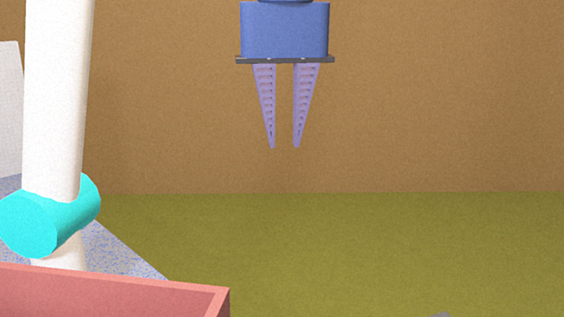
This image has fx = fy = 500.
3D distance between the spot at pixel (478, 296) and the spot at pixel (44, 261): 217 centimeters
more distant: the spot at pixel (146, 288) or the spot at pixel (484, 268): the spot at pixel (484, 268)
range the spot at pixel (413, 285) to the spot at pixel (184, 278): 112 centimeters
lens-to-spot at pixel (218, 262) distance: 257 centimeters
the spot at pixel (44, 261) or the spot at pixel (478, 296) farther away: the spot at pixel (478, 296)
